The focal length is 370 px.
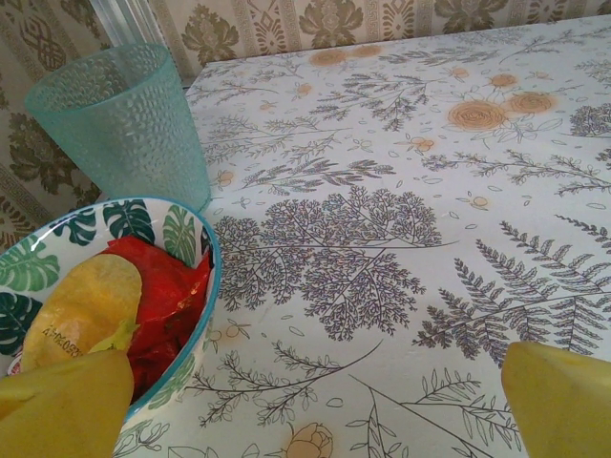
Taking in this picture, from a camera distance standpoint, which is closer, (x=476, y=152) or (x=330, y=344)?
(x=330, y=344)

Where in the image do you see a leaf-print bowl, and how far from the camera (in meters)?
(208, 277), 0.150 meters

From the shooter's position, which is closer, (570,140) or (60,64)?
(570,140)

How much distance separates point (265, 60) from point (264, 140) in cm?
16.2

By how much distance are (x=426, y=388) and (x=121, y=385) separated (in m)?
0.118

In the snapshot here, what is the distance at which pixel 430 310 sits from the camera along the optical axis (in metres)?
0.179

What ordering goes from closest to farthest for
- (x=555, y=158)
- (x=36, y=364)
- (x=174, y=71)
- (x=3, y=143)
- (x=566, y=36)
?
(x=36, y=364)
(x=174, y=71)
(x=555, y=158)
(x=3, y=143)
(x=566, y=36)

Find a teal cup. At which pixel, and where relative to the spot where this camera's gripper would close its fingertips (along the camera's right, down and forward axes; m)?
[124,124], offset (-0.093, -0.086, 0.089)

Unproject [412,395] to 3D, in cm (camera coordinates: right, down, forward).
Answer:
(4.3, 6.9, 15.4)

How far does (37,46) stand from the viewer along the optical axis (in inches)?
12.56

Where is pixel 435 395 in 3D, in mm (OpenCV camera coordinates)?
(52, 69, 153)

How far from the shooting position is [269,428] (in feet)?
0.509

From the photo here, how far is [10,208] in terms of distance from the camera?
0.292m

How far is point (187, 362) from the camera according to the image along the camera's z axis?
0.132 m

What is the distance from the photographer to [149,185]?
0.209 m

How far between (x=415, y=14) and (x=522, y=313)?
339 mm

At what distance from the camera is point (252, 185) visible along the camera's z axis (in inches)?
10.54

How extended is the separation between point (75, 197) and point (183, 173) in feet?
0.645

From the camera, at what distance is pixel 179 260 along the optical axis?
0.181 m
